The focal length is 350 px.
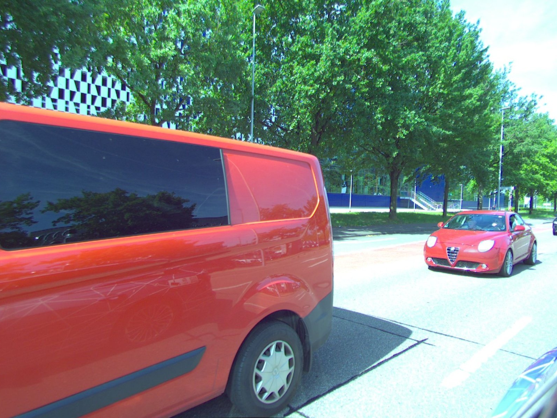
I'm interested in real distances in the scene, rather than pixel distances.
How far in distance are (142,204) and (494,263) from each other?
7.92 meters

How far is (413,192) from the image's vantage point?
185 ft

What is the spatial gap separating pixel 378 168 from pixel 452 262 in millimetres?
23224

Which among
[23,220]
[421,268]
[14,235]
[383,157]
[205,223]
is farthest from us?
[383,157]

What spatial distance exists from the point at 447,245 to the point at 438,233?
0.61 metres

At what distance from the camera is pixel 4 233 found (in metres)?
1.38

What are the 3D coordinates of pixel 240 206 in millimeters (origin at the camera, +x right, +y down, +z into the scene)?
(-265, -17, 2368)

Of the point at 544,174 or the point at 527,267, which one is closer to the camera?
the point at 527,267

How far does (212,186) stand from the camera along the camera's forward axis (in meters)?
2.13

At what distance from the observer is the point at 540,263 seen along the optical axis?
390 inches

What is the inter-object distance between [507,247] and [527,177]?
161 ft

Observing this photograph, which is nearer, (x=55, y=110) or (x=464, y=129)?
(x=55, y=110)

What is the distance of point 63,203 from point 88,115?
465 mm

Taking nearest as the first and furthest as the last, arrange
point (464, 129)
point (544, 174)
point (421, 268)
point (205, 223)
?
point (205, 223)
point (421, 268)
point (464, 129)
point (544, 174)

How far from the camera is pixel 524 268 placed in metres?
9.02

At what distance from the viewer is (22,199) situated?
1429 mm

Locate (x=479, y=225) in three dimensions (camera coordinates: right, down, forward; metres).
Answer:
(5.38, 0.42, 9.72)

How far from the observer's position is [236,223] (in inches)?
89.2

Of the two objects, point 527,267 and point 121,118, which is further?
point 527,267

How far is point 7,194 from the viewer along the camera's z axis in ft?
4.72

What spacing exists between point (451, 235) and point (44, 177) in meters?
8.53

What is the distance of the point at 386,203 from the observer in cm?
5434

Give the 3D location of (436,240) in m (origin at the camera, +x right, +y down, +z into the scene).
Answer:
(3.74, 0.71, 8.58)
